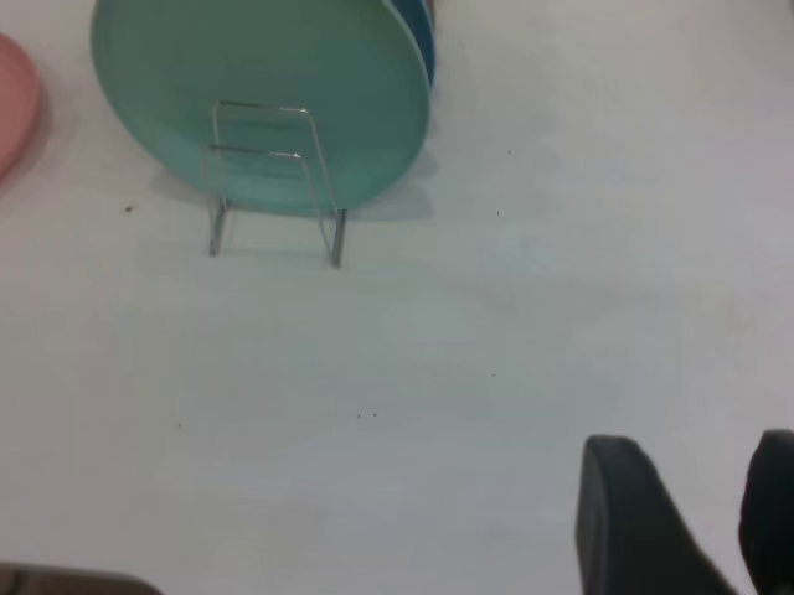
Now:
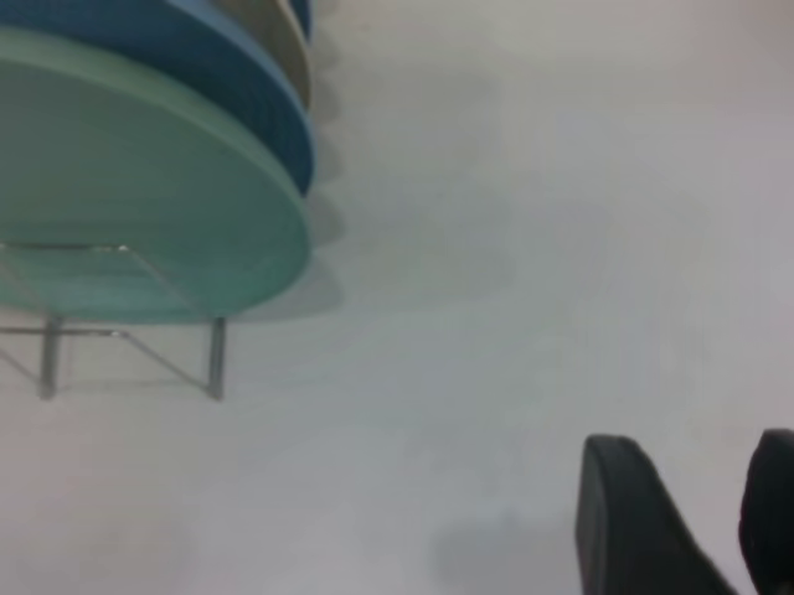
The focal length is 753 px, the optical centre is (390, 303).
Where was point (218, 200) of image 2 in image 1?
[369, 86]
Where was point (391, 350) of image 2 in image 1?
[468, 246]
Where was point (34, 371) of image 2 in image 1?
[205, 236]
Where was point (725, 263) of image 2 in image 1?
[729, 209]
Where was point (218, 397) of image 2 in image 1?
[337, 264]
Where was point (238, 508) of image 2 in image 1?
[348, 337]
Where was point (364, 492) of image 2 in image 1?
[442, 335]
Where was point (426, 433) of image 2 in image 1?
[492, 301]
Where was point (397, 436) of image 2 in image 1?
[470, 302]
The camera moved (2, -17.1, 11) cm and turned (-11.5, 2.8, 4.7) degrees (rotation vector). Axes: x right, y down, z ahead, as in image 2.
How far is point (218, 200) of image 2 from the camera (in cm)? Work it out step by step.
Match in image 1: (369, 86)
Lens distortion: small
Without the rotation = (369, 86) rotated by (11.5, -2.8, -4.7) degrees = (303, -87)
Disparity in y = -87 − 200 = -287 px
Pixels from centre = -87 − 303 = -390 px
Depth = (focal length × move down − pixels from centre × move ahead) ÷ disparity = (753 × (-17.1) − (-390) × 11) ÷ (-287) = (-12876.3 − (-4290)) ÷ (-287) = -8586.3 ÷ (-287) = 29.9 cm
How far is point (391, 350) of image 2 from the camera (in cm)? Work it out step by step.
Match in image 1: (468, 246)
Lens distortion: small
Without the rotation = (468, 246) rotated by (11.5, -2.8, -4.7) degrees = (422, 85)
Disparity in y = 85 − 350 = -265 px
Pixels from centre = 85 − 303 = -218 px
Depth = (focal length × move down − pixels from centre × move ahead) ÷ disparity = (753 × (-17.1) − (-218) × 11) ÷ (-265) = (-12876.3 − (-2398)) ÷ (-265) = -10478.3 ÷ (-265) = 39.5 cm
